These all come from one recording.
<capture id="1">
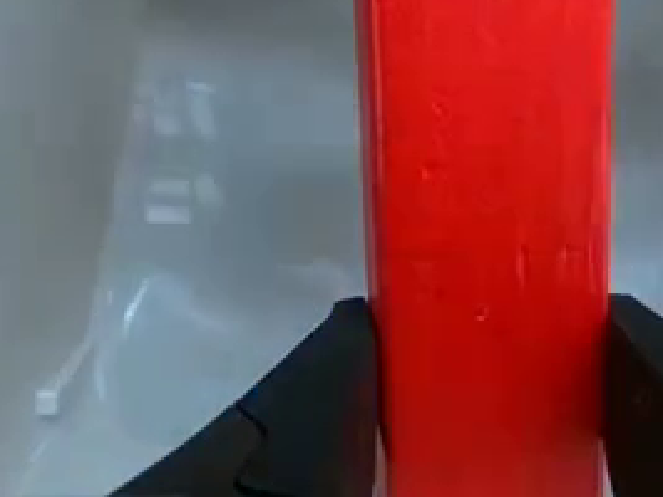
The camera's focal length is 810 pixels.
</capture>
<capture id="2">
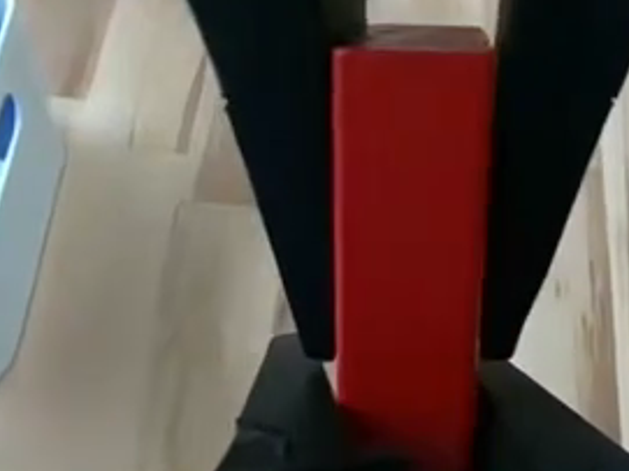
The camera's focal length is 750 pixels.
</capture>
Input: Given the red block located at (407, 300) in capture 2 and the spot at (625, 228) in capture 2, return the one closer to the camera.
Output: the red block located at (407, 300) in capture 2
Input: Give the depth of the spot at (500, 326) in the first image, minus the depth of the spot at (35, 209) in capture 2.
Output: -0.196 m
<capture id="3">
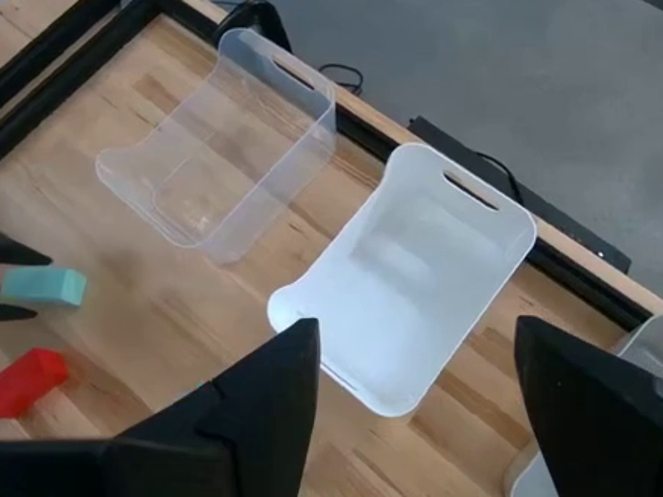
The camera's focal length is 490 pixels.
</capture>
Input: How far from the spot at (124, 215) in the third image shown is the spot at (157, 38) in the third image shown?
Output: 0.224 m
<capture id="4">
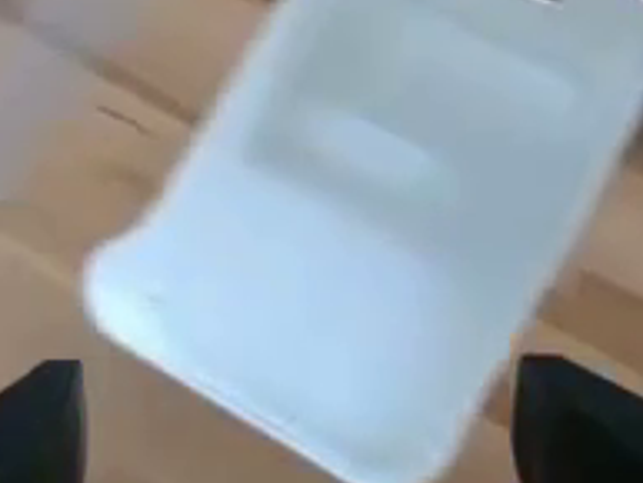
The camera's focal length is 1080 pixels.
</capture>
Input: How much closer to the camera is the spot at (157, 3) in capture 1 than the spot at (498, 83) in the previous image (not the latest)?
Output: 1.351 m
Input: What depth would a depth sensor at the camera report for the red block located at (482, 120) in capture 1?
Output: 0.091 m
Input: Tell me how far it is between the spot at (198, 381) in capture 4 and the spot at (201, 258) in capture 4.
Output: 0.090 m
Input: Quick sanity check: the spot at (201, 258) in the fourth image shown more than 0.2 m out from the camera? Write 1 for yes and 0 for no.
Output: 1
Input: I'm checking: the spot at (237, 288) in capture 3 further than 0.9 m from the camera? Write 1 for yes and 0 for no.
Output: 0
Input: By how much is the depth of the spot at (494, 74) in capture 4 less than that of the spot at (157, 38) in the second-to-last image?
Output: 0.139 m
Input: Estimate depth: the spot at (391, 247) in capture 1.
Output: 0.094 m
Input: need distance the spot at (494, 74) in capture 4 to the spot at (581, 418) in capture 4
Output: 0.377 m
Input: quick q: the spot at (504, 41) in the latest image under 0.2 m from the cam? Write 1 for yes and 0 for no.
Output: 0
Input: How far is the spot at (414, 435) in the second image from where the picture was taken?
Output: 0.078 m
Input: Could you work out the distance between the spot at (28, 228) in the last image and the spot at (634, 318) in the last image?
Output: 0.253 m
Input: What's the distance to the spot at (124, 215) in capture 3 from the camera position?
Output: 0.526 m
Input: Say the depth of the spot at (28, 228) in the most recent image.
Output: 0.463 m
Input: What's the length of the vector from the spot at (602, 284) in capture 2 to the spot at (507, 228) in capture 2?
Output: 0.239 m
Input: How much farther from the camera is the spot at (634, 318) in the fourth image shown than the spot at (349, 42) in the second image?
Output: 0.365 m
